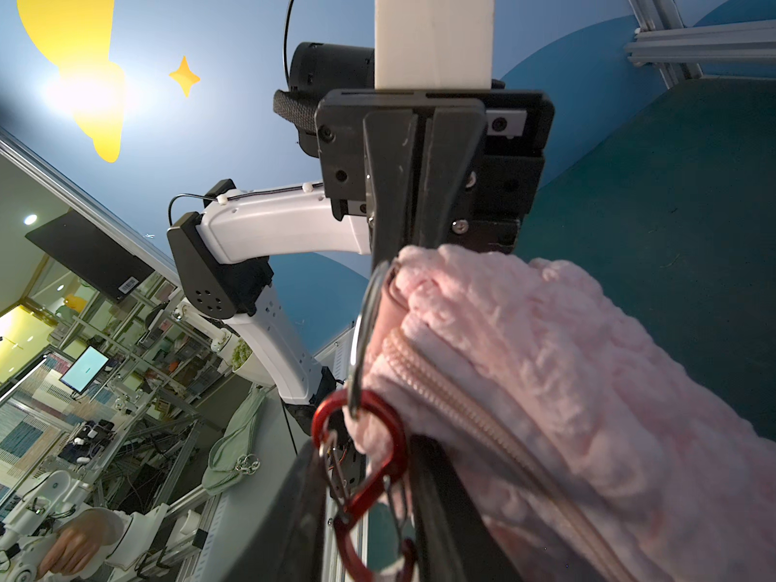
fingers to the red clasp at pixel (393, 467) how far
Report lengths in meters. 0.012 meters
